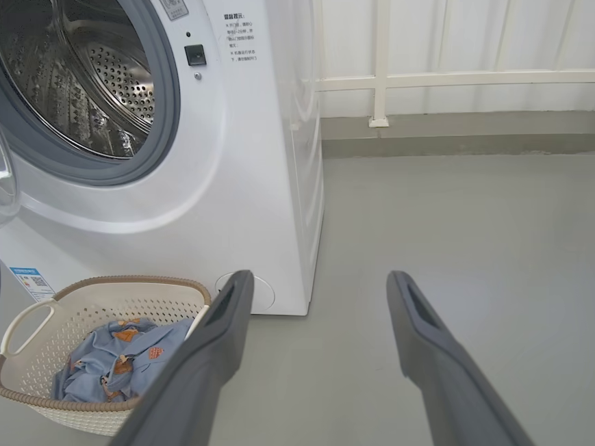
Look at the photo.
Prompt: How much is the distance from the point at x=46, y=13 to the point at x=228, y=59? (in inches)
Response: 21 in

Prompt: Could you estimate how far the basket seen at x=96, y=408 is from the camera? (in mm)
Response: 388 mm

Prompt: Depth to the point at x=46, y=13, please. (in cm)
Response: 64 cm

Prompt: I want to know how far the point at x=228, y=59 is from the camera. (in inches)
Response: 15 in

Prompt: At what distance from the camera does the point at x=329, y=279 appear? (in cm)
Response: 73 cm

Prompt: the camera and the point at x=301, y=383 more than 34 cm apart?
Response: Yes

